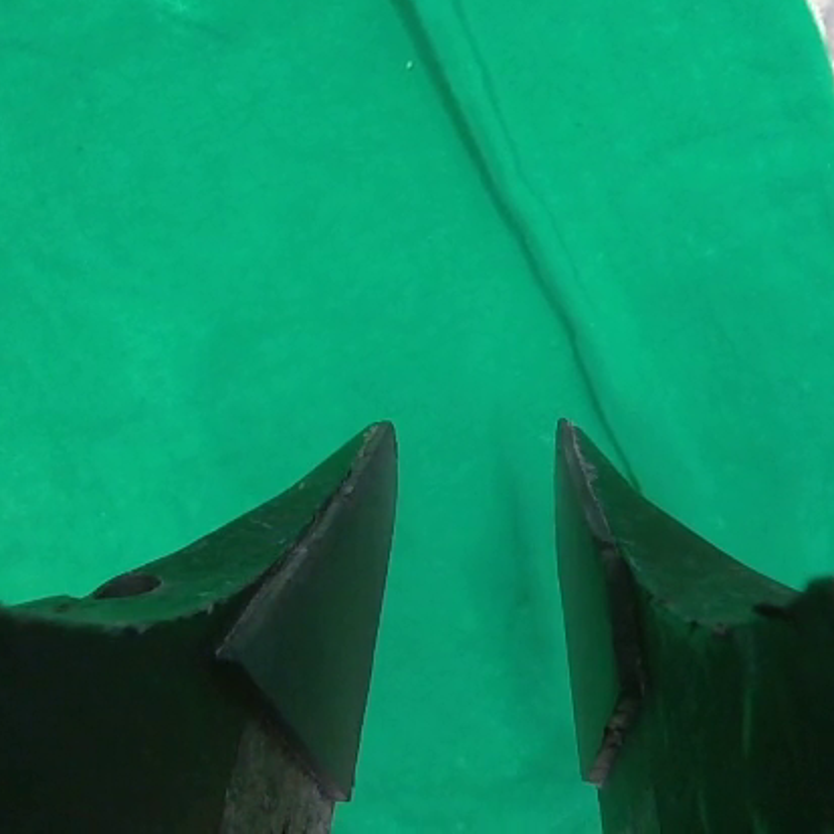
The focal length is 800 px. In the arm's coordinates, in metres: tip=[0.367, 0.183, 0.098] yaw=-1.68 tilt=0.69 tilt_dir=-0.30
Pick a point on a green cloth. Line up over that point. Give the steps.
Green cloth: at (239, 166)
Spot straight below the gripper: (440, 354)
Gap right in the image ≈ -0.053 m
Gap up in the image ≈ 0.053 m
Image right, in the arm's axes = (cos(yaw), sin(yaw)) = (cos(-1.68), sin(-1.68)) = (-0.109, -0.994)
Image up, in the arm's axes = (-sin(yaw), cos(yaw)) = (0.994, -0.109)
Move = gap right * image right + gap up * image up = -0.053 * (-0.109, -0.994) + 0.053 * (0.994, -0.109) = (0.058, 0.047) m
New position = tip + move = (0.367, 0.183) + (0.058, 0.047) = (0.425, 0.230) m
Length of the move = sqrt(0.058^2 + 0.047^2) = 0.075 m
Already lined up (within 0.02 m)? 0.075 >= 0.02, so no
